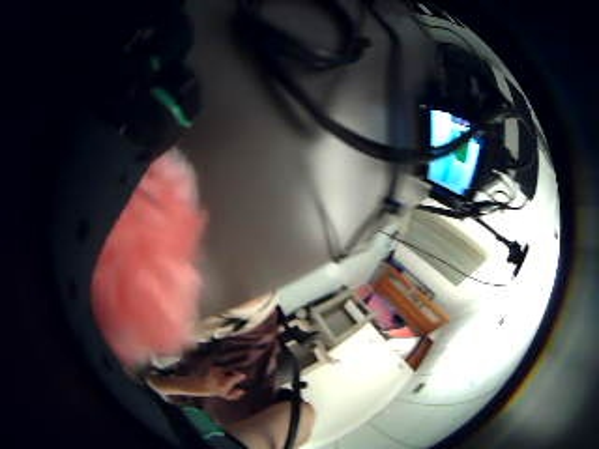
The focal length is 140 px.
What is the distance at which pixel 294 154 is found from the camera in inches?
2.67

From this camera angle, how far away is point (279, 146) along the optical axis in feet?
0.204

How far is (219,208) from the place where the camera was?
61mm

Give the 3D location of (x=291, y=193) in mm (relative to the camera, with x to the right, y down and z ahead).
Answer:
(-7, -13, 79)

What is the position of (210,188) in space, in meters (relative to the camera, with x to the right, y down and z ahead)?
(-0.040, -0.012, 0.054)

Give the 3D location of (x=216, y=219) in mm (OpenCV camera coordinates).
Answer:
(-43, 2, 62)

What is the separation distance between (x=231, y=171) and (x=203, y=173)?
12 mm

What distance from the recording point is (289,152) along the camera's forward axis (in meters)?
0.066

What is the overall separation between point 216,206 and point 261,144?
0.035m

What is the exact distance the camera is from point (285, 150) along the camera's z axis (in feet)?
0.212

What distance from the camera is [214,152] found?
0.156 ft

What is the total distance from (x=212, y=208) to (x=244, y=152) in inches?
1.17

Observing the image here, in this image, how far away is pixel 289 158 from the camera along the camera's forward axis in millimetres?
68

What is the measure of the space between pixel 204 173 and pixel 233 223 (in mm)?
29

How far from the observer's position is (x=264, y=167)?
0.210 feet

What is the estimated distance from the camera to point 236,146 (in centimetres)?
5.1

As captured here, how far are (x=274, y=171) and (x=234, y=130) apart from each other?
2.7cm
